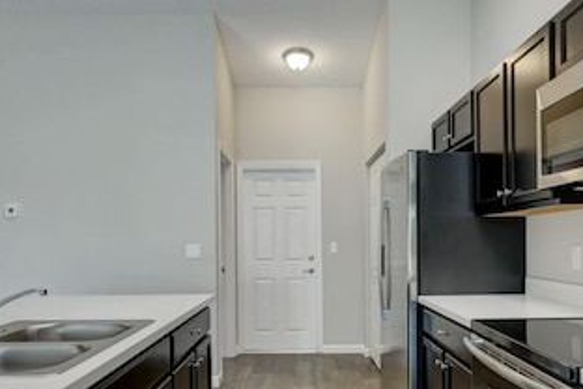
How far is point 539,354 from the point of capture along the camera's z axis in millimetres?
1358

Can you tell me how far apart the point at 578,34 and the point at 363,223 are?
12.5ft

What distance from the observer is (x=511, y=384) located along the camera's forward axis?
60.0 inches

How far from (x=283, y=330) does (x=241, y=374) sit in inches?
41.8

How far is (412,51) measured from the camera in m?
3.81

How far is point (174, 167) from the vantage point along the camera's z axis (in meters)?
4.21

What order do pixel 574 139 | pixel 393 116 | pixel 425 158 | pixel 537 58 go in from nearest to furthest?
pixel 574 139
pixel 537 58
pixel 425 158
pixel 393 116

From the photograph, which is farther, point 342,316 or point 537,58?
point 342,316

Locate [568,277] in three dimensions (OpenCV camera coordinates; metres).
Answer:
(1.30, 0.39, 2.39)

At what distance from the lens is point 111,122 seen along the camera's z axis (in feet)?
14.0

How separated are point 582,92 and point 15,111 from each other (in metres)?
4.03

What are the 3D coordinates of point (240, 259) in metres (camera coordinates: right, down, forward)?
(-0.55, 0.72, 5.68)

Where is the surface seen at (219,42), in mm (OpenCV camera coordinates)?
(-604, -1275, 4672)

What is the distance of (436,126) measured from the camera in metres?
3.53

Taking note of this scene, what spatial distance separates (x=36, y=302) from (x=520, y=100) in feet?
8.69

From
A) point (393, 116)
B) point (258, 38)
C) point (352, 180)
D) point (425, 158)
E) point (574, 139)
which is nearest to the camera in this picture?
point (574, 139)

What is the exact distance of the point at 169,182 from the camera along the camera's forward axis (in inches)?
165

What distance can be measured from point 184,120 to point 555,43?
292 centimetres

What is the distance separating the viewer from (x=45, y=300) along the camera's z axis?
9.66 feet

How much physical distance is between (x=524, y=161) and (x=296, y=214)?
11.9 feet

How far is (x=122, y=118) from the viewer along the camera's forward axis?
426 centimetres

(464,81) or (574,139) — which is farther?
(464,81)
